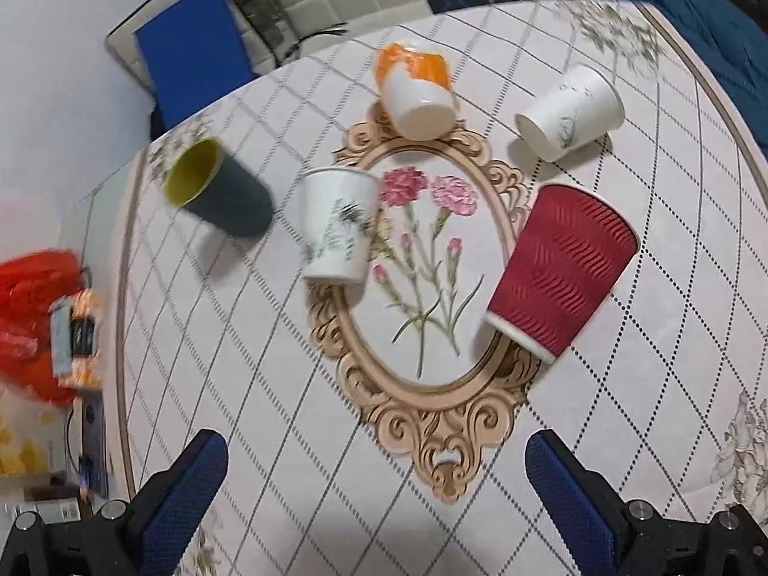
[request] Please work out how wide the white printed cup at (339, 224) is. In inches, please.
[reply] Roughly 2.3 inches
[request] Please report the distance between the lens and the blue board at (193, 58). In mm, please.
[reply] Roughly 697 millimetres
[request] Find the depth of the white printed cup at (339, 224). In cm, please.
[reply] Roughly 27.4 centimetres
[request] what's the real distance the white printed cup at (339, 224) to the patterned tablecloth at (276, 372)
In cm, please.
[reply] Roughly 15.1 centimetres
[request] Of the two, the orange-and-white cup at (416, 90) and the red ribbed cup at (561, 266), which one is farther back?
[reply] The orange-and-white cup
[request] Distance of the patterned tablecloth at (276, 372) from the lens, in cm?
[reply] Roughly 33.5 centimetres
